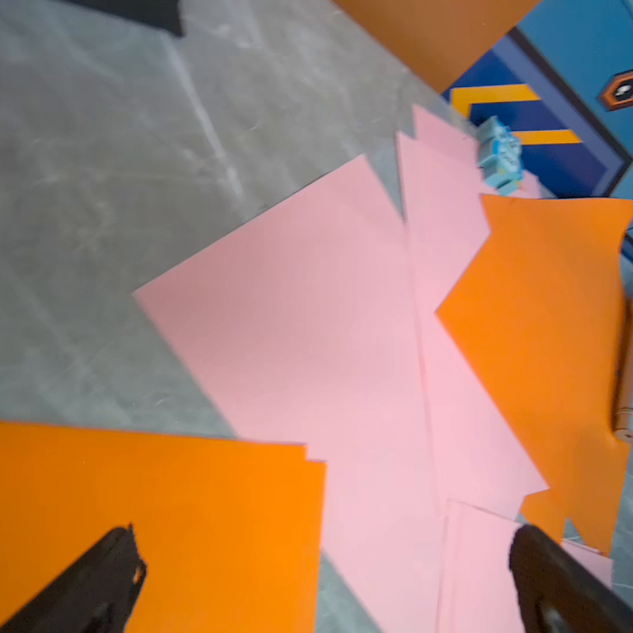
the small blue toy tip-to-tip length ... 7.8 cm
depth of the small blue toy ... 40.9 cm
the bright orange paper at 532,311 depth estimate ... 40.4 cm
